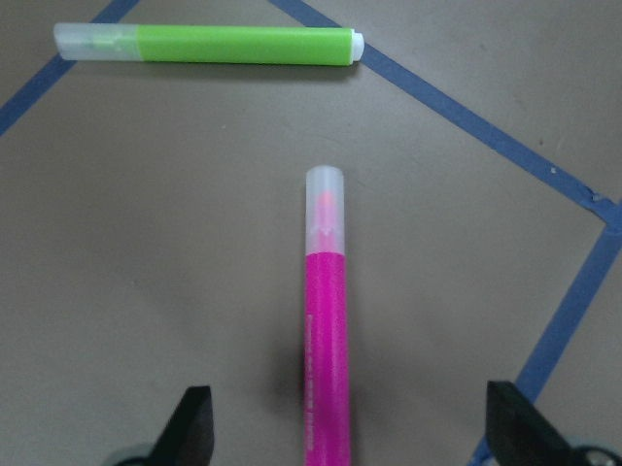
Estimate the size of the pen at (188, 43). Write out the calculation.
True size: about 13.4 cm
Edge pixels: (55, 40), (363, 47)
Size in pixels = sqrt((363 - 55)^2 + (47 - 40)^2) = 308 px
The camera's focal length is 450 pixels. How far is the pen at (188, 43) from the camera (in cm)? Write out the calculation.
Distance = focal length * true size / size in pixels = 450 * 13.4 / 308 = 19.6 cm
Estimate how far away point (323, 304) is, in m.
0.17
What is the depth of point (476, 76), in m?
0.21
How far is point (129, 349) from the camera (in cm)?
17.3
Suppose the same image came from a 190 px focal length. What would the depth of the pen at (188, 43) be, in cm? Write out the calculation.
Distance = focal length * true size / size in pixels = 190 * 13.4 / 308 = 8.3 cm
